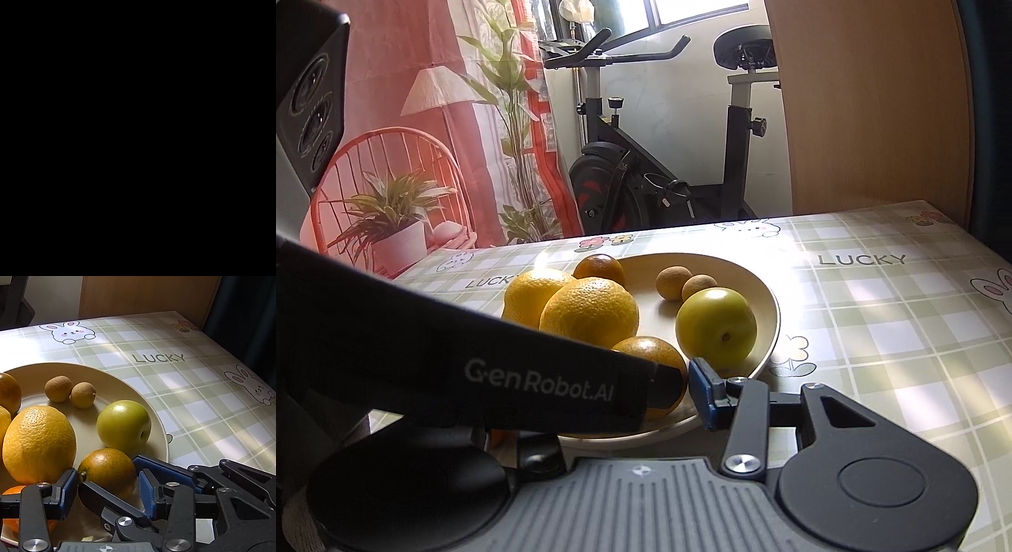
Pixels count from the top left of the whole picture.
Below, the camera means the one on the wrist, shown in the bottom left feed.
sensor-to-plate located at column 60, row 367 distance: 252 mm
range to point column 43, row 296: 1069 mm
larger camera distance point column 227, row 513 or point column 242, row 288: point column 242, row 288
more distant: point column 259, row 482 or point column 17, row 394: point column 17, row 394
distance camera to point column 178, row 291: 515 mm
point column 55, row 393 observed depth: 231 mm
